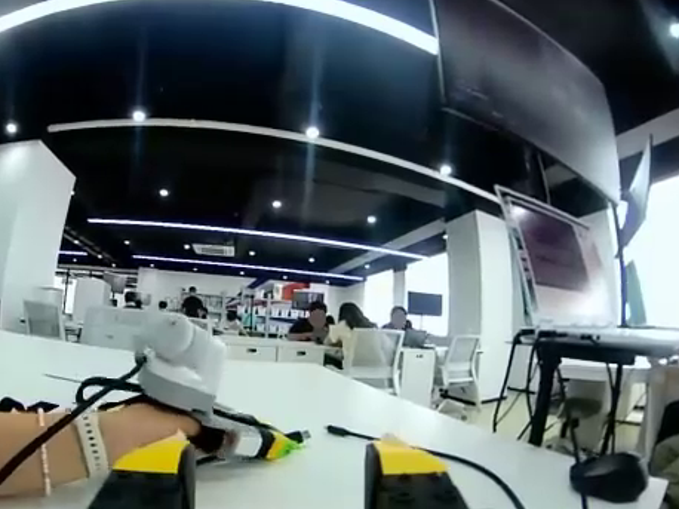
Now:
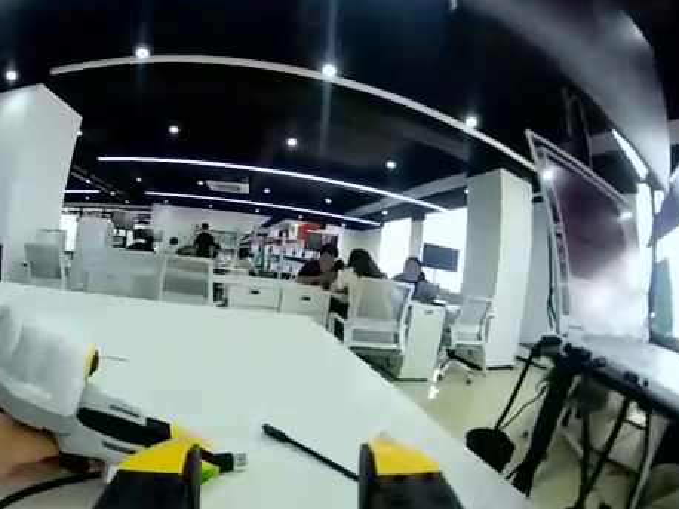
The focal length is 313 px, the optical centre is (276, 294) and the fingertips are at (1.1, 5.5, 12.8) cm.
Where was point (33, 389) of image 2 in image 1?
[194, 375]
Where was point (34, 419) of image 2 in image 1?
[186, 401]
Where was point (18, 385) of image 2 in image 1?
[181, 373]
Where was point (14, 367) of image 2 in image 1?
[182, 359]
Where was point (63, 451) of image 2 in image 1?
[203, 428]
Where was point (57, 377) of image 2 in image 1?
[213, 366]
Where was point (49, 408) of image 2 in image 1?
[205, 390]
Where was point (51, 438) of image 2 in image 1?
[195, 418]
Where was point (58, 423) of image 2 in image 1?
[207, 403]
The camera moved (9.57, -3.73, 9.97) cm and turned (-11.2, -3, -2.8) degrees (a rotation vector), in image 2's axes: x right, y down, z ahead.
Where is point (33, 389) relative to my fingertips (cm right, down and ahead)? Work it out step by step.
Match in image 1: (194, 375)
Lens distortion: too large to triangulate
Depth: about 14.2 cm
Right of the camera: about -14.9 cm
Down from the camera: about 5.8 cm
Offset = (right, down, depth) - fingertips = (-14.9, 5.8, 14.2) - (1.1, 5.5, 12.8) = (-16.0, 0.3, 1.4) cm
Between the fingers? no
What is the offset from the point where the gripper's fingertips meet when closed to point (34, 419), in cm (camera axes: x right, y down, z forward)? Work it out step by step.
Match in image 1: (186, 401)
Lens distortion: too large to triangulate
Depth: about 14.3 cm
Right of the camera: about -15.4 cm
Down from the camera: about 8.0 cm
Offset = (right, down, depth) - fingertips = (-15.4, 8.0, 14.3) - (1.1, 5.5, 12.8) = (-16.5, 2.5, 1.5) cm
Between the fingers? no
